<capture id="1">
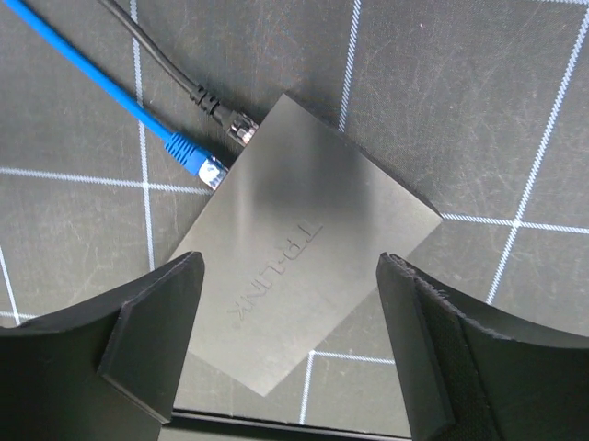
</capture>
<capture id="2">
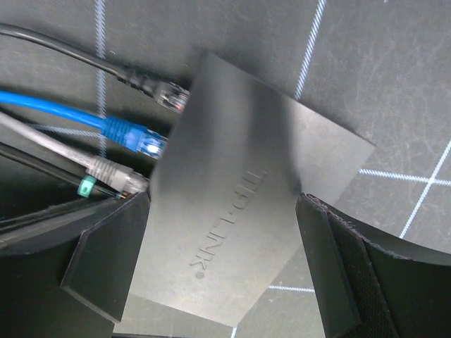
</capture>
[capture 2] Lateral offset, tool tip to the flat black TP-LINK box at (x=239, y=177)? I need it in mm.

right: 10 millimeters

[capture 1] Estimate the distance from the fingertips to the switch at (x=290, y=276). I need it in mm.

~47 millimeters

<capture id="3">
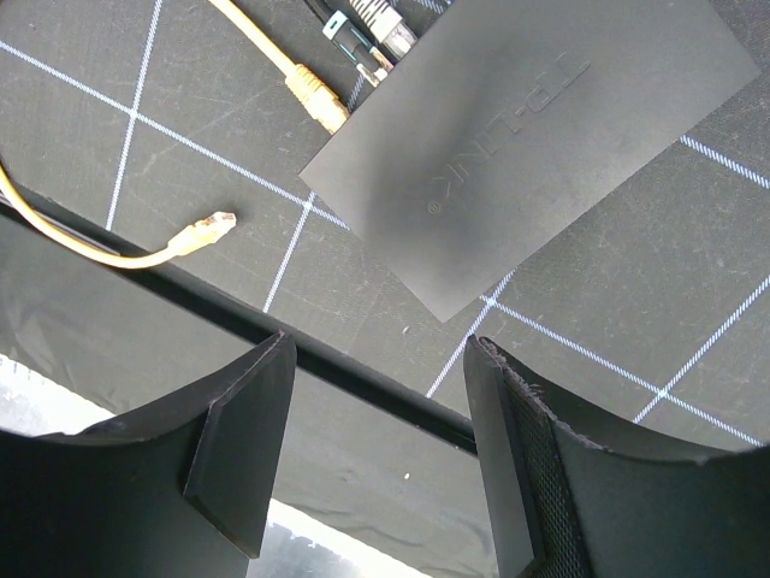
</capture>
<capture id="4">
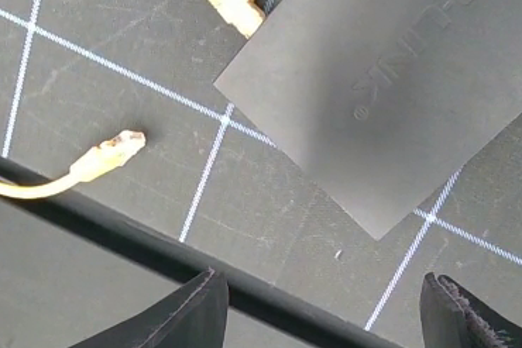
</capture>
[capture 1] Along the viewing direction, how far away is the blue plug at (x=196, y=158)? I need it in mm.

~185 millimeters

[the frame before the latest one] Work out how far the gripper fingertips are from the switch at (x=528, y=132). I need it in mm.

~110 millimeters

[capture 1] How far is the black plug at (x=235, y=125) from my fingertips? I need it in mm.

~75 millimeters

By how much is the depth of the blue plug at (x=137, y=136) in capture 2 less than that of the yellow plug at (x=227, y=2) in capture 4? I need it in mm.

82 millimeters

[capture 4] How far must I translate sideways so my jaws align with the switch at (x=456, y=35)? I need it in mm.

right: 50 millimeters

